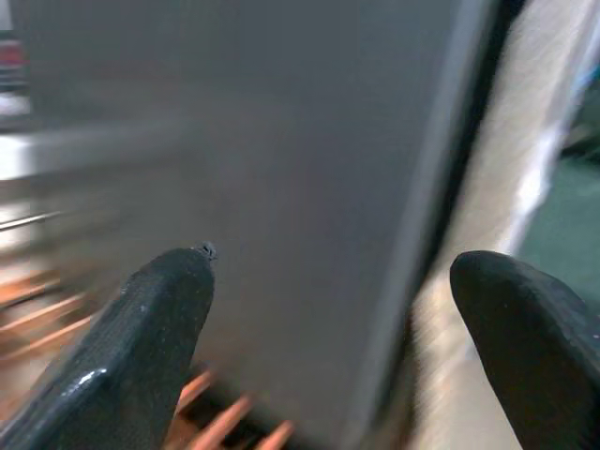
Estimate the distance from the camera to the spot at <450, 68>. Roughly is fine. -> The spot at <450, 68> lies at roughly 185 mm from the camera.
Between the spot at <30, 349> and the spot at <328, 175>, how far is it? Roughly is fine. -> The Euclidean distance from the spot at <328, 175> to the spot at <30, 349> measures 390 mm.
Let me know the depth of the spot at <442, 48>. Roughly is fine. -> The camera's distance to the spot at <442, 48> comes out to 183 mm.
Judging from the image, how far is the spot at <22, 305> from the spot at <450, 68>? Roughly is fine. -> In the real scene, the spot at <22, 305> and the spot at <450, 68> are separated by 531 mm, point to point.
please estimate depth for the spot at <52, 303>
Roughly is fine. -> Along the camera's viewing axis, the spot at <52, 303> is 448 mm out.
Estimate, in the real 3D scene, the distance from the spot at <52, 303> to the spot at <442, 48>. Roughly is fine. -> The segment joining the spot at <52, 303> and the spot at <442, 48> has a length of 484 mm.
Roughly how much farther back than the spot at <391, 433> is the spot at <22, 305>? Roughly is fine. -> The range offset of the spot at <22, 305> beyond the spot at <391, 433> is 205 mm.
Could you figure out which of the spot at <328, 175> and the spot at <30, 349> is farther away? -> Of the spot at <328, 175> and the spot at <30, 349>, the one farther from the camera is the spot at <30, 349>.
